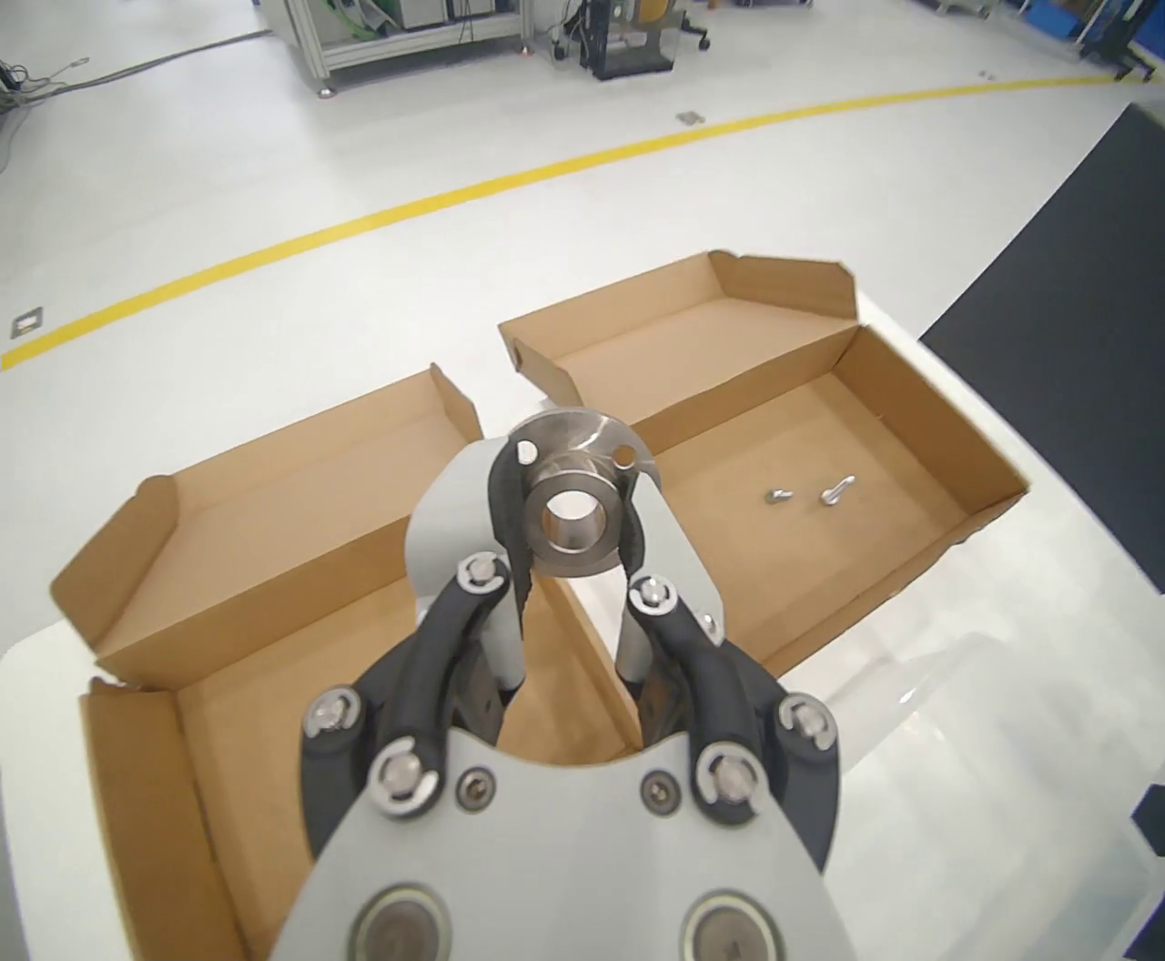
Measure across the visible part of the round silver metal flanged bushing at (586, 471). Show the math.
Physical size ≈ 5.3 cm
Edges: (577, 409), (602, 572)
Size in the image = sqrt((602 - 577)^2 + (572 - 409)^2) = 165 px
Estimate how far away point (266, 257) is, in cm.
158.0
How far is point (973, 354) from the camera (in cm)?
95.1
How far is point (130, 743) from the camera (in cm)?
26.8
